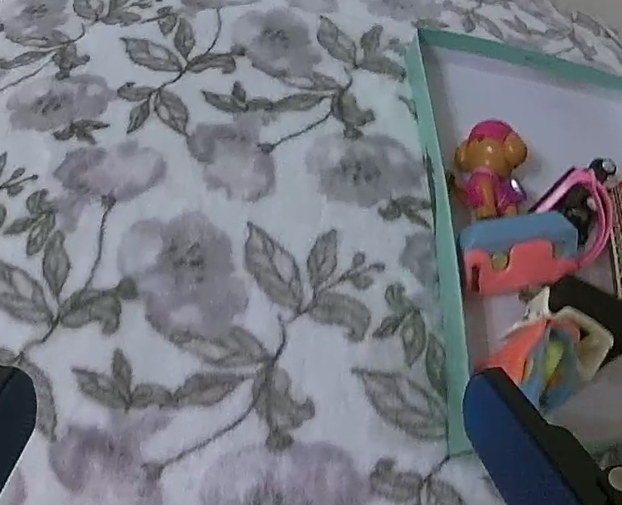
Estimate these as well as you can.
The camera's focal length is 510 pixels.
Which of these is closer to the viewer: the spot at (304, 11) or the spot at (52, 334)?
the spot at (52, 334)
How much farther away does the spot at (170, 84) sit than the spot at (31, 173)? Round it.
around 5cm
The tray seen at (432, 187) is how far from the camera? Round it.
around 30cm
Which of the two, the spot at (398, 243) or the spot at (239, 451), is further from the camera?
the spot at (398, 243)
